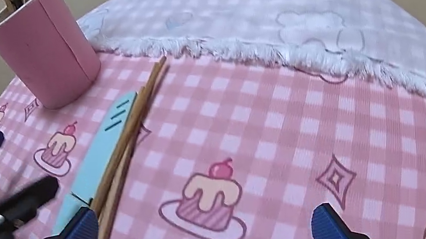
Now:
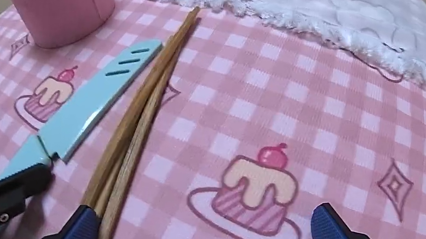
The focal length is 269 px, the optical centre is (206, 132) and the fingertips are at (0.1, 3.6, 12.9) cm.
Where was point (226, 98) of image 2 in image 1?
[184, 129]
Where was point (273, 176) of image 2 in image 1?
[221, 185]
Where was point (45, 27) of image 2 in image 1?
[46, 93]
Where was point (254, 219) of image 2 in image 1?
[208, 219]
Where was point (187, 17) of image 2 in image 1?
[154, 67]
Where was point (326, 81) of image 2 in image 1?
[268, 99]
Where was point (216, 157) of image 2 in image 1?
[178, 177]
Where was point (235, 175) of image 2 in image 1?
[192, 188]
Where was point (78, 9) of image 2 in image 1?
[69, 76]
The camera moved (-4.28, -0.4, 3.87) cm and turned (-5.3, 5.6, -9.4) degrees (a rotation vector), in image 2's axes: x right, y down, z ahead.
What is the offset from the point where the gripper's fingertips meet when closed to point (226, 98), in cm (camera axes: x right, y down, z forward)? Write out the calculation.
Match in image 1: (184, 129)
Lens distortion: small
Without the rotation = (184, 129) rotated by (5.3, -5.6, 9.4) degrees = (160, 98)
Disparity in x = 160 - 226 = -66 px
Pixels from centre = 160 - 206 = -46 px
Depth = (focal length * move right - pixels from centre * move ahead) / disparity = (269 * (-4.28) - (-46) * 3.87) / (-66) = (-1151.32 - (-178.02)) / (-66) = -973.3 / (-66) = 14.7 cm
Right of the camera = (x - centre x) * depth / focal length = (226 - 206) * 14.7 / 269 = 1.1 cm
Down from the camera = (y - centre y) * depth / focal length = (98 - 132) * 14.7 / 269 = -1.9 cm
From the fingertips = (right, down, depth) - fingertips = (1.1, -1.9, 14.7) - (0.1, 3.6, 12.9) = (1.0, -5.5, 1.8) cm
Between the fingers? no
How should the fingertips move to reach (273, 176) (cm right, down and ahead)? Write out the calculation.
Match in image 1: (221, 185)
Lens distortion: small
Without the rotation = (221, 185) rotated by (5.3, -5.6, 9.4) degrees = (188, 159)
Disparity in x = 188 - 273 = -85 px
Pixels from centre = 188 - 206 = -18 px
Depth = (focal length * move right - pixels from centre * move ahead) / disparity = (269 * (-4.28) - (-18) * 3.87) / (-85) = (-1151.32 - (-69.66)) / (-85) = -1081.66 / (-85) = 12.7 cm
Right of the camera: about 3.3 cm
Down from the camera: about 2.2 cm
From the fingertips = (right, down, depth) - fingertips = (3.3, 2.2, 12.7) - (0.1, 3.6, 12.9) = (3.2, -1.4, -0.2) cm
Between the fingers? maybe
